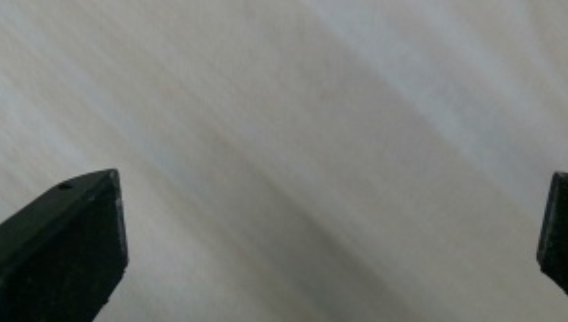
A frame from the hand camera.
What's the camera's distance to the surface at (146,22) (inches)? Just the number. 6.3
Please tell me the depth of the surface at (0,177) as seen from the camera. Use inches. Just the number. 6.1
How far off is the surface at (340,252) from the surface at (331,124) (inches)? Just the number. 1.9
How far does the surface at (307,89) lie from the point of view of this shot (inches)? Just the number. 6.4
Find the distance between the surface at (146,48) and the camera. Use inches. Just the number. 6.3
